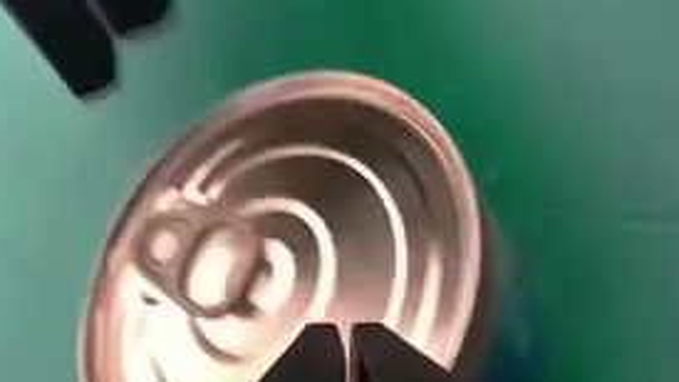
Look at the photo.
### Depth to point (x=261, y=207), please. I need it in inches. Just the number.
6.0

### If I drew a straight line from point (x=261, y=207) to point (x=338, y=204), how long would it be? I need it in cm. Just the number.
1.7

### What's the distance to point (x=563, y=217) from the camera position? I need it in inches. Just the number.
6.7

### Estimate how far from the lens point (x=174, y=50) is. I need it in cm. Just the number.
26.0

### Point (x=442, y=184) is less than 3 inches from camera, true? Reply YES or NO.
NO

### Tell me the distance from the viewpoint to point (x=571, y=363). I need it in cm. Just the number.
15.6

